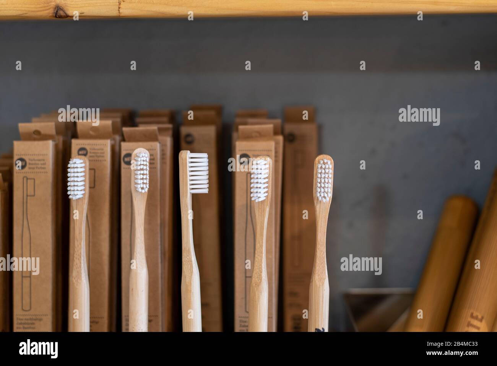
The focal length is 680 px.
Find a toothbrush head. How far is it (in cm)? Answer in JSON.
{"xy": [323, 179], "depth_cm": 45.4}
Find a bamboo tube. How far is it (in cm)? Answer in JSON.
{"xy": [443, 266], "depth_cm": 52.5}
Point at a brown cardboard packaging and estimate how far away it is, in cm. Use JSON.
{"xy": [293, 215], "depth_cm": 53.8}
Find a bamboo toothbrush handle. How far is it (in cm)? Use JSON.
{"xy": [188, 255], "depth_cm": 46.6}
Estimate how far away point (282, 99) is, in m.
0.57
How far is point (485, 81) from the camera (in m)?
0.56
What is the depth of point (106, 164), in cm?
49.4
